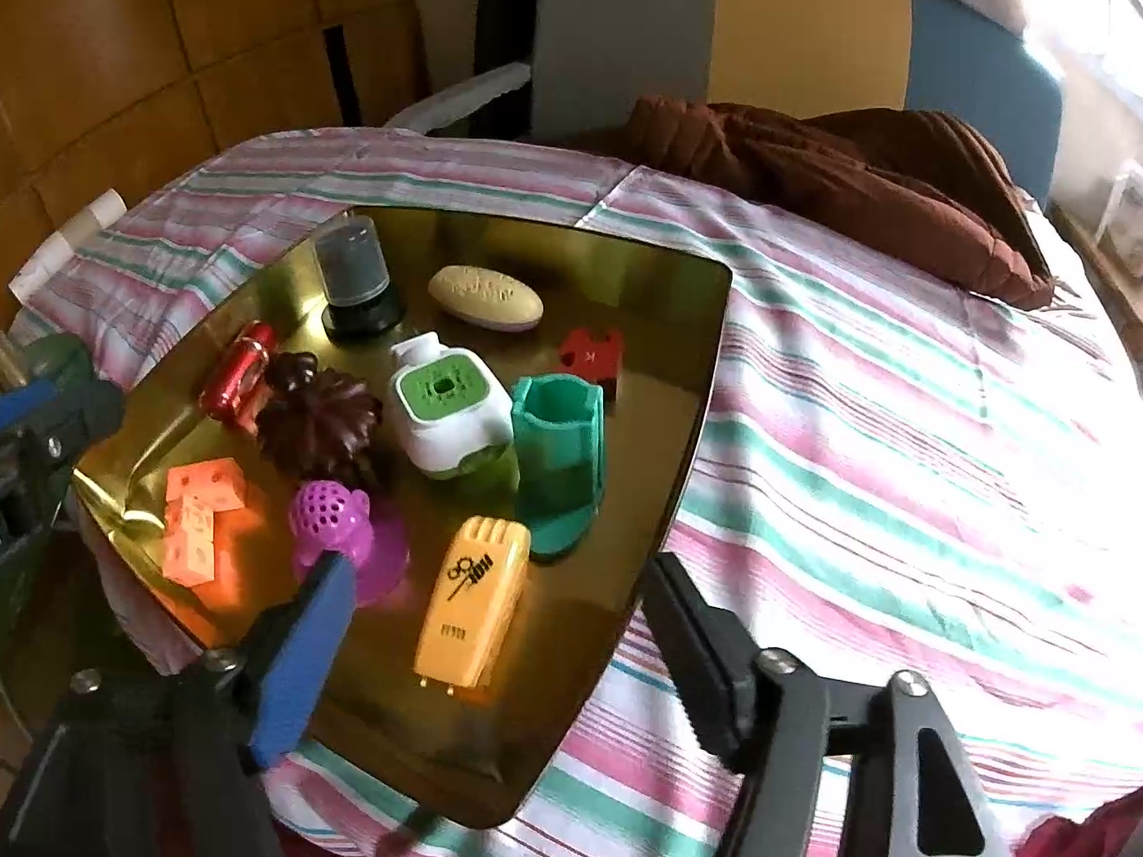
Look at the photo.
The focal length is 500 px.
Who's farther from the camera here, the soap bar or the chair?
The chair.
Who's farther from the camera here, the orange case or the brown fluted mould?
The brown fluted mould.
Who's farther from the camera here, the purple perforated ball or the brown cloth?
The brown cloth.
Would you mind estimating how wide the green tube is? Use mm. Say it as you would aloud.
Thirty-five millimetres.
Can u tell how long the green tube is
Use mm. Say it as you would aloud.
Seventy-four millimetres.
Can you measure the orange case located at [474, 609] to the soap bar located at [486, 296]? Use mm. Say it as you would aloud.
One hundred eighty millimetres.
